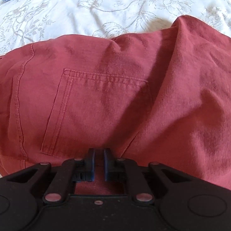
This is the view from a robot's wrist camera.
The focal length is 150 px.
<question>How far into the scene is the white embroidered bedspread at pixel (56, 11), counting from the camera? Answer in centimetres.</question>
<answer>21.6 centimetres</answer>
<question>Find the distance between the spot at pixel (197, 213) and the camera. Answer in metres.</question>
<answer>0.046 metres</answer>
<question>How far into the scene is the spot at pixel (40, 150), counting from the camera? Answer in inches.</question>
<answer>5.7 inches</answer>
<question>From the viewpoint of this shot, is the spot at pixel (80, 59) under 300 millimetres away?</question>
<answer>yes</answer>
